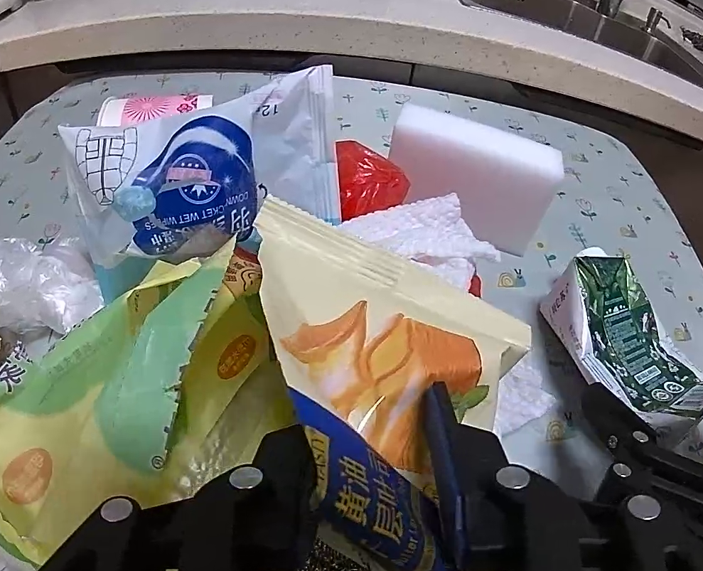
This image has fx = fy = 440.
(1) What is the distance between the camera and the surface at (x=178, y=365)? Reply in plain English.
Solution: From where the picture was taken, the surface at (x=178, y=365) is about 9.8 cm away.
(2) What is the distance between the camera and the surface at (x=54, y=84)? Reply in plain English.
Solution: From where the picture was taken, the surface at (x=54, y=84) is about 38.8 cm away.
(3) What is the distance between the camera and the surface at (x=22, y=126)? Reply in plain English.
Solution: From where the picture was taken, the surface at (x=22, y=126) is about 34.6 cm away.
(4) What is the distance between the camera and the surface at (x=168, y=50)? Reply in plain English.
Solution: From where the picture was taken, the surface at (x=168, y=50) is about 36.9 cm away.
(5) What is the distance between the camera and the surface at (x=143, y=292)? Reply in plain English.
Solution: From where the picture was taken, the surface at (x=143, y=292) is about 12.8 cm away.
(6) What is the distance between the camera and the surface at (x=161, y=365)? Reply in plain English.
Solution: From where the picture was taken, the surface at (x=161, y=365) is about 9.7 cm away.
